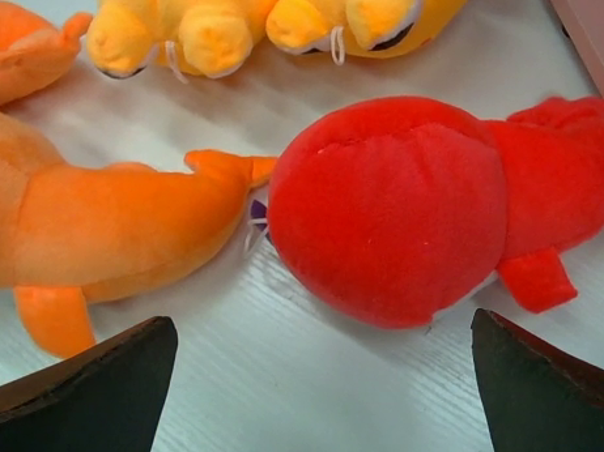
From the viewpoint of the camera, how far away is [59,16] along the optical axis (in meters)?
0.385

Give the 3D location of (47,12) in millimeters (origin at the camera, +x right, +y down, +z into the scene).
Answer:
(-180, -151, 388)

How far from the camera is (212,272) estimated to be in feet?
1.009

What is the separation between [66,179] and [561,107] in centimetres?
27.0

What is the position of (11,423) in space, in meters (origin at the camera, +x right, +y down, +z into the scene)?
(-0.043, 0.030, 0.078)

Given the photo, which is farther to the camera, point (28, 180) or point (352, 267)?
point (28, 180)

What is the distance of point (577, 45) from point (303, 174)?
0.665 ft

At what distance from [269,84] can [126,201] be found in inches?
5.24

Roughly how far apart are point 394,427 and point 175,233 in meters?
0.152

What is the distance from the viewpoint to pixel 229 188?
28.9cm

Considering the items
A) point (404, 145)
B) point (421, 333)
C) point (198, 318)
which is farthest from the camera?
point (198, 318)

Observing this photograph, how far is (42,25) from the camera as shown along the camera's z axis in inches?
13.01

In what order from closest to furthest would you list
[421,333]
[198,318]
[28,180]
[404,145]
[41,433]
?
[41,433] < [404,145] < [28,180] < [421,333] < [198,318]

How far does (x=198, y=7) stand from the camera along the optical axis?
0.892 feet

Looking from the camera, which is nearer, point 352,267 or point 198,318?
point 352,267

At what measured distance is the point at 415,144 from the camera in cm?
21.6

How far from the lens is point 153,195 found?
0.876 feet

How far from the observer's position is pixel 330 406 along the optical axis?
273 millimetres

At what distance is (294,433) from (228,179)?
5.63 inches

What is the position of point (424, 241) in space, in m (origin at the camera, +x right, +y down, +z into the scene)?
(0.050, 0.006, 0.210)

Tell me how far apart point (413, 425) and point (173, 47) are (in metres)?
0.244

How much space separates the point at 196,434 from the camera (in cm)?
27.9

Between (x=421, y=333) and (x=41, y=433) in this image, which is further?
(x=421, y=333)
